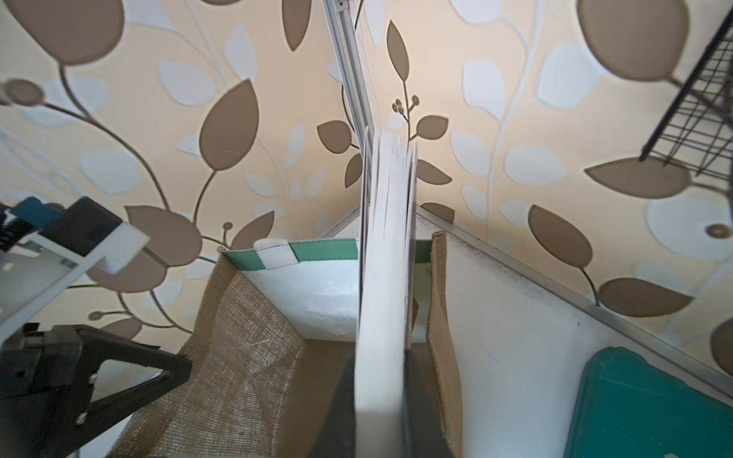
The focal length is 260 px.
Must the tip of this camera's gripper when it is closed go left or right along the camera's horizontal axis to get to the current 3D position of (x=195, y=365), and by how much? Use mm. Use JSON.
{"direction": "left", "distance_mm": 181}

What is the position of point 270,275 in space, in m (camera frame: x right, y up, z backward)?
(-0.135, -0.063, -0.339)

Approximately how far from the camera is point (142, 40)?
33.8cm

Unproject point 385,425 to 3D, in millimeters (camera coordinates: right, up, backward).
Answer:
(3, -47, -64)

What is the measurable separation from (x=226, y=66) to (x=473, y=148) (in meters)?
0.416

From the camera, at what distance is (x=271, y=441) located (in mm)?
325

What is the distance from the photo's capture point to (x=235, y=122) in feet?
1.473

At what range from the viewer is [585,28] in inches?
9.70

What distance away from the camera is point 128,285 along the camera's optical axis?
44.4 cm

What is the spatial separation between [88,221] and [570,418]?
52.8cm

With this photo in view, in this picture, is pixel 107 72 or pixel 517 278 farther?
pixel 517 278

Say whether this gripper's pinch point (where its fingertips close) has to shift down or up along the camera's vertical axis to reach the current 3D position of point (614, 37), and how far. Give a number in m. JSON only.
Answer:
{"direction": "up", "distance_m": 0.211}

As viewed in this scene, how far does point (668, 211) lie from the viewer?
279mm

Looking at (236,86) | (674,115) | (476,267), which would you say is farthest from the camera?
(476,267)

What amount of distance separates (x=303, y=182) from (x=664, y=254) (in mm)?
593

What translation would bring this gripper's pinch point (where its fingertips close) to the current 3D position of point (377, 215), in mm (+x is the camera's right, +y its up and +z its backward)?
(1, 54, 8)

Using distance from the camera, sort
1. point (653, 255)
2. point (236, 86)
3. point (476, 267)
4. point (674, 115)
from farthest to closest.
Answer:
point (476, 267) → point (236, 86) → point (653, 255) → point (674, 115)

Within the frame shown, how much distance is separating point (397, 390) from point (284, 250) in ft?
0.856

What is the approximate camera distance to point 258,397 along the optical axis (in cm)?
33.2

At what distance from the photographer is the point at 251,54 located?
42.4 centimetres

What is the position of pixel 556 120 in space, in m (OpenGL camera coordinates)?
(0.221, 0.117, -0.308)

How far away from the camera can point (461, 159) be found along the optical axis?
17.91 inches

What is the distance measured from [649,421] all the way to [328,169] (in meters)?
0.617

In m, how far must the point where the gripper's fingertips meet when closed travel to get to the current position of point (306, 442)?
0.301

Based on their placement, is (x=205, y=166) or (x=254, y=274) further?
(x=205, y=166)

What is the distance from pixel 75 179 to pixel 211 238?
197 mm

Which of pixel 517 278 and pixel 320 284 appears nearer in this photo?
pixel 320 284
